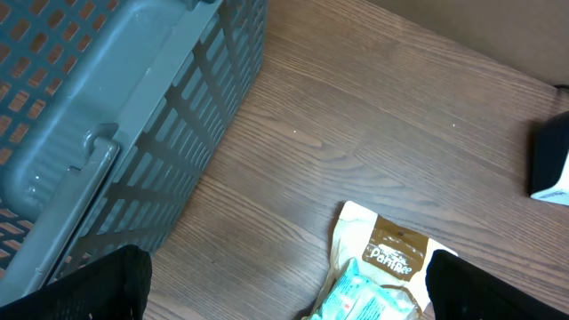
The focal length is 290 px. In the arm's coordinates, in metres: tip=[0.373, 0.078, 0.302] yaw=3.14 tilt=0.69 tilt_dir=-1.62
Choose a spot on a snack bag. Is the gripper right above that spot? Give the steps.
Snack bag: pixel (382, 252)
Where the gripper would land: (276, 236)
Offset right in the image ~ 0.129 m
Offset up in the image ~ -0.018 m
Image right, in the arm's axes = (cos(yaw), sin(yaw)) = (cos(3.14), sin(3.14)) = (-1.000, 0.002)
Image up, in the arm's axes = (-sin(yaw), cos(yaw)) = (-0.002, -1.000)
Move = offset right * image right + offset up * image up = 0.129 * (-1.000, 0.002) + (-0.018) * (-0.002, -1.000) = (-0.129, 0.018) m
New position = tip + move = (0.373, 0.078) + (-0.129, 0.018) = (0.244, 0.096) m
Length of the move = sqrt((-0.129)**2 + 0.018**2) = 0.130 m
Lined up (within 0.02 m)? 0.130 >= 0.02, so no
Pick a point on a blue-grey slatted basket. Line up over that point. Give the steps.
Blue-grey slatted basket: pixel (129, 71)
Where the gripper would land: (276, 236)
Offset right in the image ~ -0.218 m
Offset up in the image ~ 0.232 m
Image right, in the arm's axes = (cos(yaw), sin(yaw)) = (cos(3.14), sin(3.14)) = (-1.000, 0.002)
Image up, in the arm's axes = (-sin(yaw), cos(yaw)) = (-0.002, -1.000)
Move = offset right * image right + offset up * image up = -0.218 * (-1.000, 0.002) + 0.232 * (-0.002, -1.000) = (0.218, -0.232) m
New position = tip + move = (0.373, 0.078) + (0.218, -0.232) = (0.591, -0.154) m
Length of the move = sqrt(0.218**2 + (-0.232)**2) = 0.318 m
Lined up to begin with (within 0.02 m)? 0.318 >= 0.02, so no
